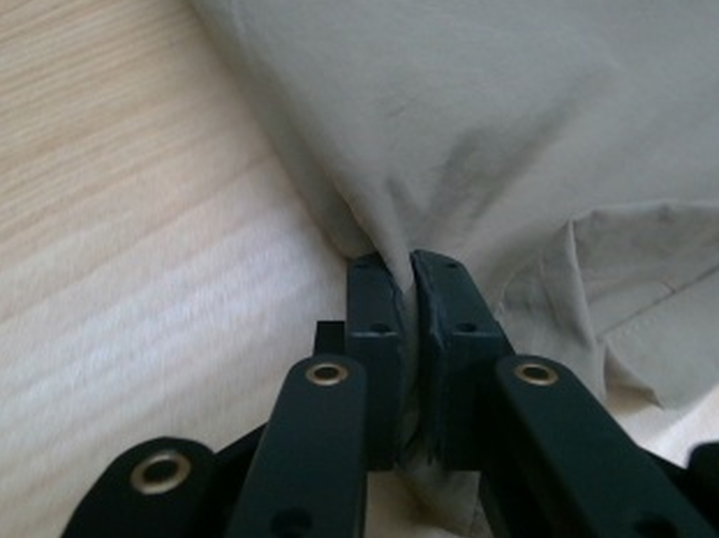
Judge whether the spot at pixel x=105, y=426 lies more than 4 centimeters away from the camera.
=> yes
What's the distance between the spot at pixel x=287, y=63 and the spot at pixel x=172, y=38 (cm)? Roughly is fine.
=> 5 centimeters
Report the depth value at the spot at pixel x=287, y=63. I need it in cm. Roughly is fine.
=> 13 centimeters
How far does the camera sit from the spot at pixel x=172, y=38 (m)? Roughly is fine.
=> 0.15 meters
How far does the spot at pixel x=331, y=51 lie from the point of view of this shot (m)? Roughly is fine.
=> 0.13 meters
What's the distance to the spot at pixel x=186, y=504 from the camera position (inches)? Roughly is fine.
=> 2 inches
